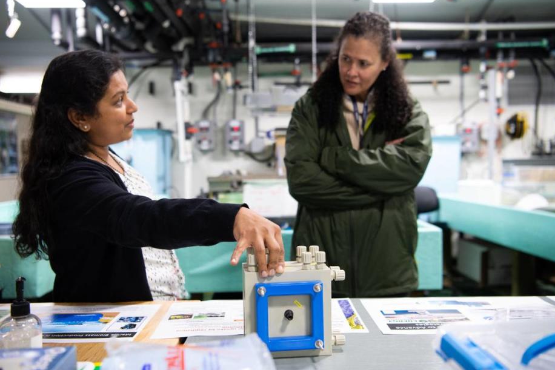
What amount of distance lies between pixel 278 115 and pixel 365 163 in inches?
130

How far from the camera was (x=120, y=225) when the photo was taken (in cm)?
83

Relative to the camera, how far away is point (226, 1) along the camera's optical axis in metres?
4.36

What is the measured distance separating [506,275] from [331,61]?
9.57 feet

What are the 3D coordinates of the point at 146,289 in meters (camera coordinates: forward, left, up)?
(1.11, 0.35, -0.28)

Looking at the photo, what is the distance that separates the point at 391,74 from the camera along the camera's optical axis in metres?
1.55

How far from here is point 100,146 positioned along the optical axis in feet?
3.84

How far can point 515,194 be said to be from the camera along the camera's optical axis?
9.76 feet

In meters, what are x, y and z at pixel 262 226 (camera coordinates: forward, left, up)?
(0.76, 0.03, -0.08)

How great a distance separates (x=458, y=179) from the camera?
4856 millimetres

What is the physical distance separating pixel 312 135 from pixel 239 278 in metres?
1.06

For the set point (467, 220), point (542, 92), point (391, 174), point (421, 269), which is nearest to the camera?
point (391, 174)

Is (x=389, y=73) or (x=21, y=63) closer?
(x=389, y=73)

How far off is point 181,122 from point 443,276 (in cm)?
310

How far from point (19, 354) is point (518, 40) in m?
5.28

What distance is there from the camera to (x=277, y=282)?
727 mm

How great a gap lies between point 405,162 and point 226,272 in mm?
1209

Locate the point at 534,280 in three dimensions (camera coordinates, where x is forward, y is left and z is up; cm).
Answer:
(305, -193, -71)

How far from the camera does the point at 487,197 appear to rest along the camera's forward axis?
3.12 m

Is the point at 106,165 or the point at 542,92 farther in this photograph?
the point at 542,92

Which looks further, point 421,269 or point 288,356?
point 421,269

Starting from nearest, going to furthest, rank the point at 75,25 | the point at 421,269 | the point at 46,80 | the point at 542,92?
the point at 46,80
the point at 421,269
the point at 75,25
the point at 542,92

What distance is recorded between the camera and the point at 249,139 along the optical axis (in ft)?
17.4
